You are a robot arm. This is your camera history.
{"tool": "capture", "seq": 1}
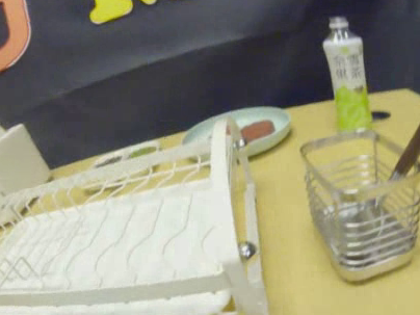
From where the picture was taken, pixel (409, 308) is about 18.5 centimetres away.
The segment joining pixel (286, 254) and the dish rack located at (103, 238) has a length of 23.1 centimetres.
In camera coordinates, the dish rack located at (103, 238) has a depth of 39.4 centimetres.
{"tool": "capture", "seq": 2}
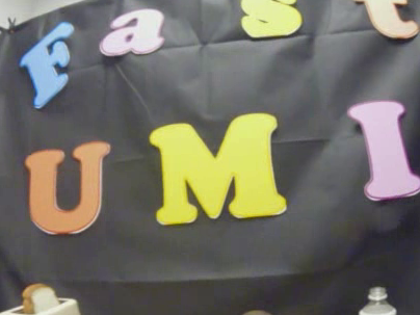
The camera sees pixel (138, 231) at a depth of 89.0 centimetres.
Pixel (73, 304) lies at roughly 67.1 centimetres from the camera.
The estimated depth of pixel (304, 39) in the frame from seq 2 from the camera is 96.8 centimetres.
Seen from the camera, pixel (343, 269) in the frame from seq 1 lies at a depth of 22.6 centimetres.
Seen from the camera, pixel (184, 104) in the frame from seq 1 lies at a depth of 83.7 centimetres.
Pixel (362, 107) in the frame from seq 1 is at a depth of 48.1 centimetres.
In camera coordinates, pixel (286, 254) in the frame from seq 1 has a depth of 29.0 centimetres.
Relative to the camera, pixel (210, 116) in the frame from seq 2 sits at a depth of 94.1 centimetres.
